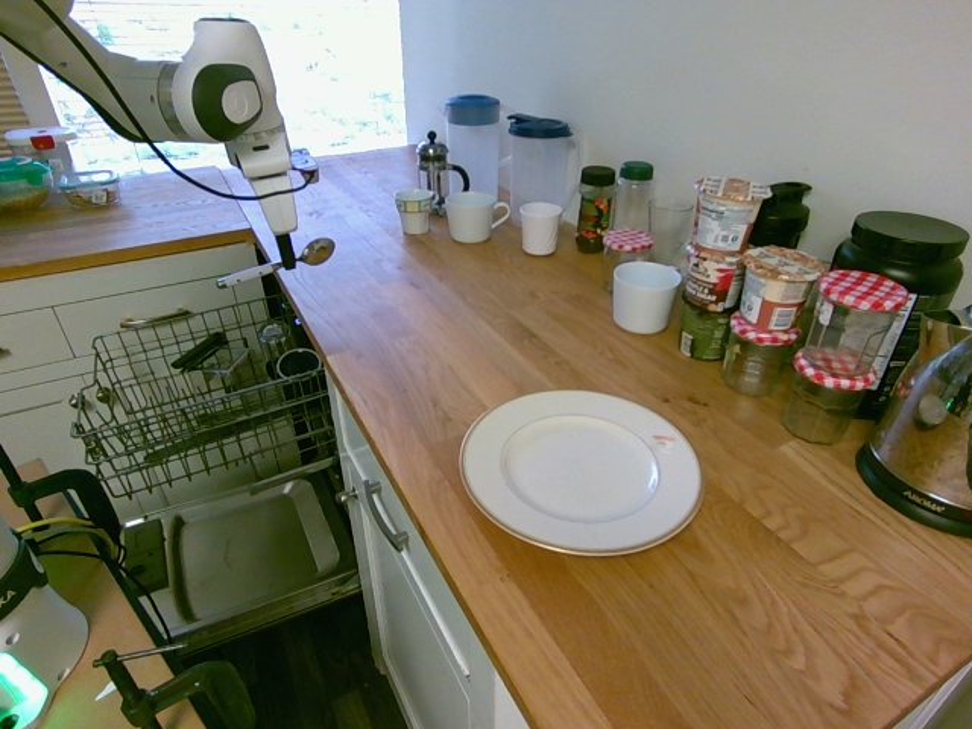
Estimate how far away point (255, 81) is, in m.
0.722
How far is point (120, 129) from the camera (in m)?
0.714
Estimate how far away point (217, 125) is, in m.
0.685
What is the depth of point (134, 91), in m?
0.677
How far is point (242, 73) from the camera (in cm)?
70.0
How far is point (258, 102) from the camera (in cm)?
73.2
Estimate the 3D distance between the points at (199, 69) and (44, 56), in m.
0.144
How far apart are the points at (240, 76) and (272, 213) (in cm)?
16.7
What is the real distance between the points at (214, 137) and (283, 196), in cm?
11.1
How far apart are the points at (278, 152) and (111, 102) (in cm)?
18.9
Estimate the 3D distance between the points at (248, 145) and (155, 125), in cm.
11.5
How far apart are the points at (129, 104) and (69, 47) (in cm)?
7.8
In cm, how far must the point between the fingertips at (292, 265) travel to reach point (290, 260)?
1.5
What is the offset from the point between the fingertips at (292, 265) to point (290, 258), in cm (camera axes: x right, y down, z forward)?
0.3, -0.7, -1.6
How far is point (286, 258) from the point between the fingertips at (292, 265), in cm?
2.0
